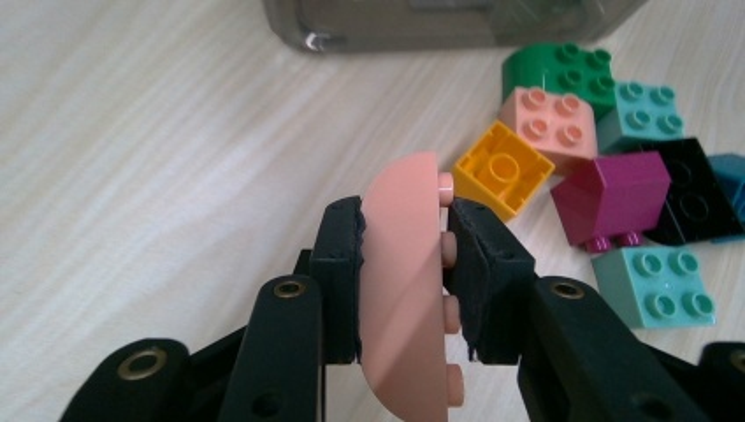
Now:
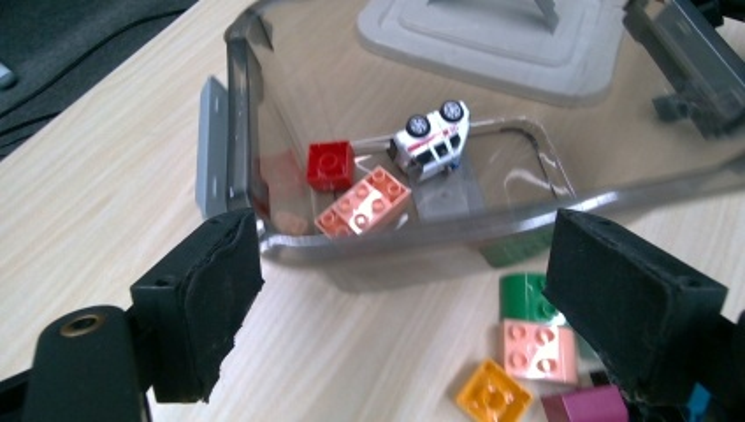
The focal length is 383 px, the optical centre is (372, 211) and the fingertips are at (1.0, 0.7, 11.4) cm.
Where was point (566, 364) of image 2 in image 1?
[591, 140]
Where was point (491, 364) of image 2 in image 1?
[501, 128]
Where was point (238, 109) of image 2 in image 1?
out of view
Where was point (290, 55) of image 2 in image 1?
out of view
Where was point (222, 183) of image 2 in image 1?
out of view
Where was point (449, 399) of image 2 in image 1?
[447, 171]
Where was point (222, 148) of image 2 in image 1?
out of view
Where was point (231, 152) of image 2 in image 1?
out of view
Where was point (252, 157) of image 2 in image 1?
out of view
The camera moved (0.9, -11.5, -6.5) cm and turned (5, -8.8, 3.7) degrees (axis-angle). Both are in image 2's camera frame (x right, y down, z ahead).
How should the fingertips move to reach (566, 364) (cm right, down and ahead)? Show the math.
Match in image 1: (591, 140)
Lens distortion: small
Corrected for the turn = (591, 140) rotated by (-5, 8.8, -3.7) degrees = (668, 151)
Shift in y = 151 - 364 = -213 px
Pixels from centre = 151 - 211 = -60 px
Depth = (focal length * move down - pixels from centre * move ahead) / shift = (383 * (-11.5) - (-60) * (-6.5)) / (-213) = (-4404.5 - 390) / (-213) = -4794.5 / (-213) = 22.5 cm
Right of the camera ~ 11.6 cm
Down from the camera ~ 9.1 cm
From the fingertips = (right, down, depth) - fingertips = (11.6, 9.1, 22.5) - (1.0, 0.7, 11.4) = (10.6, 8.4, 11.1) cm
Is that point where the fingertips would close? no
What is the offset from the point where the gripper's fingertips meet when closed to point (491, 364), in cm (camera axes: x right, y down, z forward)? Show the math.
Match in image 1: (501, 128)
Lens distortion: small
Corrected for the turn = (501, 128) rotated by (-5, 8.8, -3.7) degrees = (563, 148)
Shift in y = 148 - 364 = -216 px
Pixels from centre = 148 - 211 = -63 px
Depth = (focal length * move down - pixels from centre * move ahead) / shift = (383 * (-11.5) - (-63) * (-6.5)) / (-216) = (-4404.5 - 409.5) / (-216) = -4814 / (-216) = 22.3 cm
Right of the camera = (x - centre x) * depth / focal length = (491 - 372) * 22.3 / 383 = 6.9 cm
Down from the camera = (y - centre y) * depth / focal length = (364 - 211) * 22.3 / 383 = 8.9 cm
From the fingertips = (right, down, depth) - fingertips = (6.9, 8.9, 22.3) - (1.0, 0.7, 11.4) = (5.9, 8.2, 10.9) cm
Is that point where the fingertips would close? no
